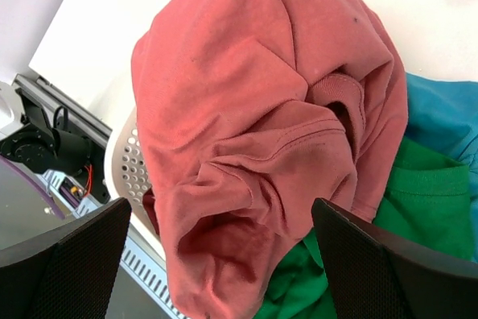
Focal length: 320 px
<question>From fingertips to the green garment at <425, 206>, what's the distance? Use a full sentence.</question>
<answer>From the end effector fingertips to the green garment at <425, 206> it is 14.6 cm.</answer>
